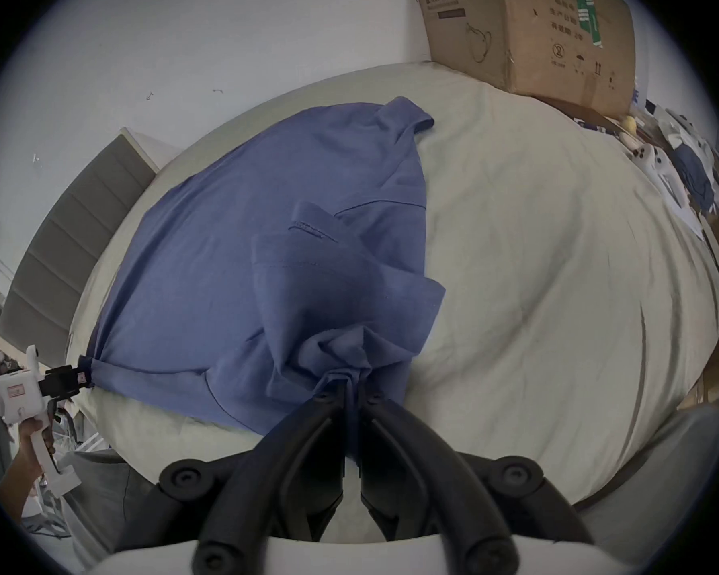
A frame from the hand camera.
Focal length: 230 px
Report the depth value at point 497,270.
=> 136 millimeters
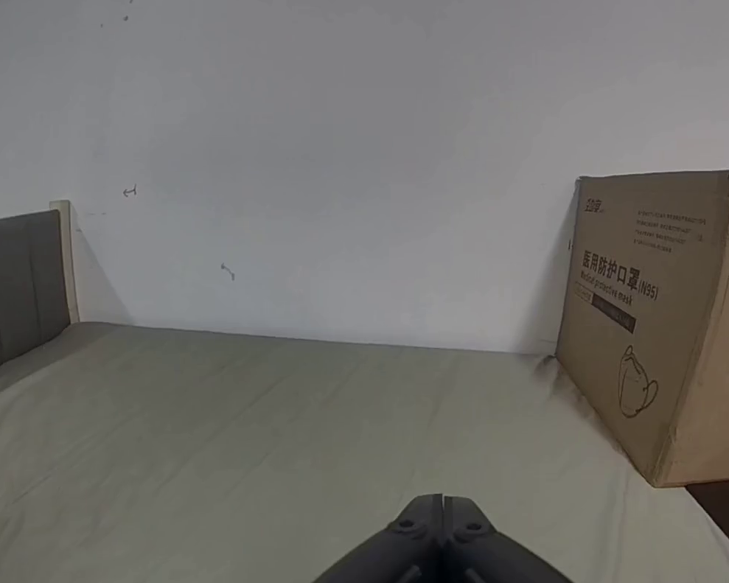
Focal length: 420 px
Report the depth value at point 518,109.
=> 960 millimeters
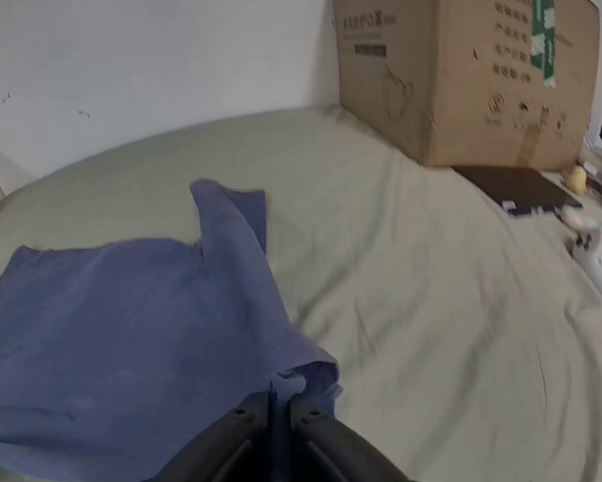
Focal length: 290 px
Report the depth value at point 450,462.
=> 142 millimeters
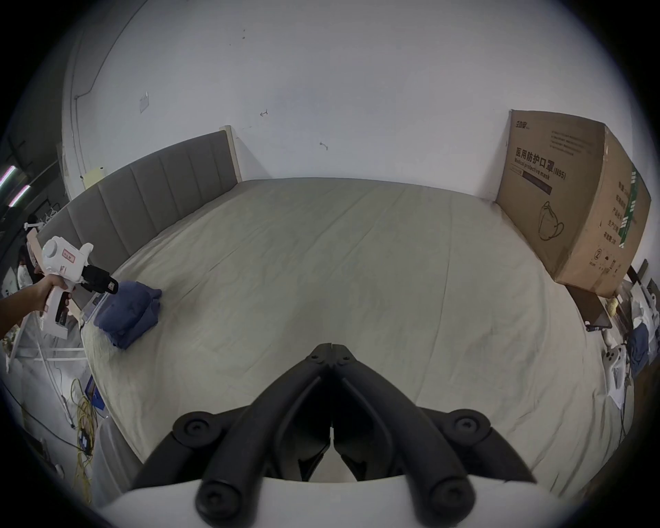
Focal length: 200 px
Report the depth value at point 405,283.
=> 361 millimeters
